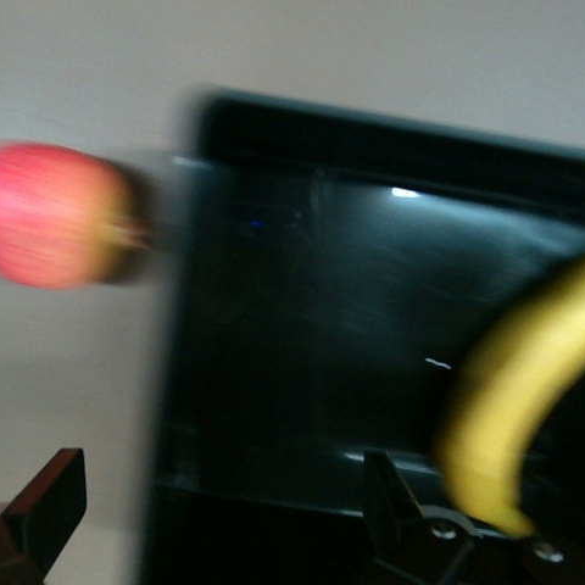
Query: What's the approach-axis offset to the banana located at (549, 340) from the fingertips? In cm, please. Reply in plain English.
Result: Projected onto the approach axis, the distance from the fingertips to the banana comes to 9.4 cm.
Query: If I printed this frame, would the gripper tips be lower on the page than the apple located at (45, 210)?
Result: Yes.
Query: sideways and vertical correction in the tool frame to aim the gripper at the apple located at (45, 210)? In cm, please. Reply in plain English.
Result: In the gripper frame, pointing the fingers straight at the apple located at (45, 210) calls for a shift of 8.5 cm left and 9.7 cm up.
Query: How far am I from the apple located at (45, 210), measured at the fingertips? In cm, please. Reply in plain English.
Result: The distance separating the apple located at (45, 210) from the fingertips is 14.2 cm.
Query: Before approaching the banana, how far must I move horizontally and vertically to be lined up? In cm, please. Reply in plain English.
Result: The alignment correction needed for the banana in the tool frame is 17.1 cm right and 3.1 cm up.
